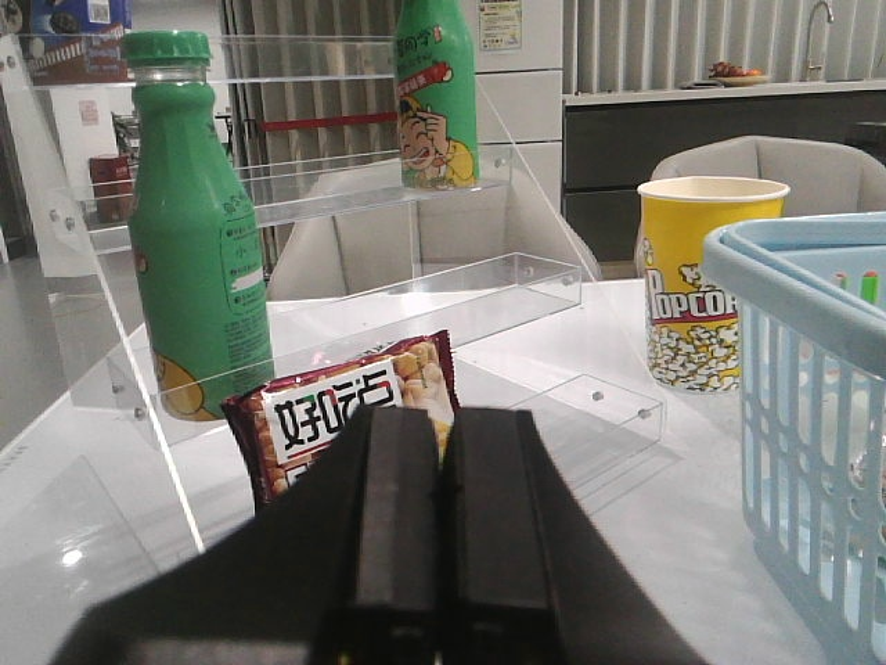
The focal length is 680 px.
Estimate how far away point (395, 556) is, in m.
0.077
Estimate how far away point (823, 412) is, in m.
0.302
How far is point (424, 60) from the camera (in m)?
0.518
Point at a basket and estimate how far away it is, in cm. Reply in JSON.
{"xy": [813, 340], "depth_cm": 26.5}
